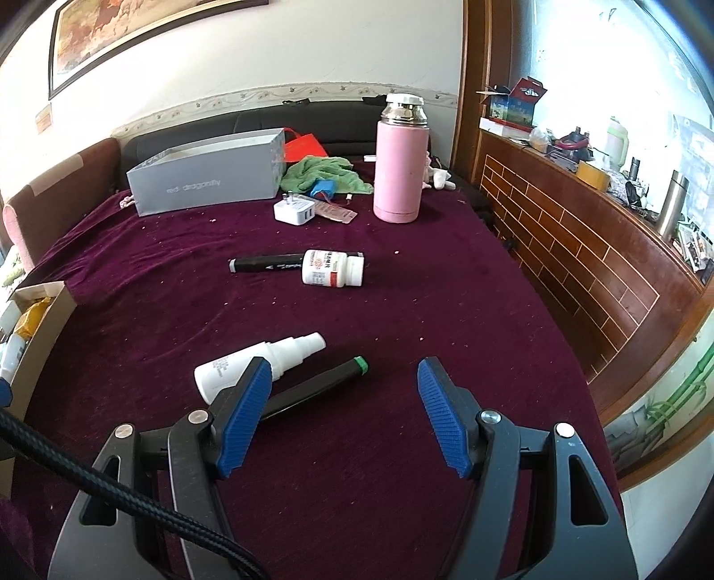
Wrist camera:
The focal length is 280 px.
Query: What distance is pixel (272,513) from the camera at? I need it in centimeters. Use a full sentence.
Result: The range from the camera to pixel (272,513) is 11.9 cm.
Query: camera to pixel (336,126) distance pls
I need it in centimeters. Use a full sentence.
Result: Pixel (336,126) has a depth from the camera of 122.1 cm.
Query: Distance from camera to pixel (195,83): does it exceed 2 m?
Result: no
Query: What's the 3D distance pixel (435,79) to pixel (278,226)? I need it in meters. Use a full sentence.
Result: The distance from pixel (435,79) to pixel (278,226) is 1.587 m.
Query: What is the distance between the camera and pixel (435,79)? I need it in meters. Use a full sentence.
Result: The z-distance from the camera to pixel (435,79) is 1.202 m.
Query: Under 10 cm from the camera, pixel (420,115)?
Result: no
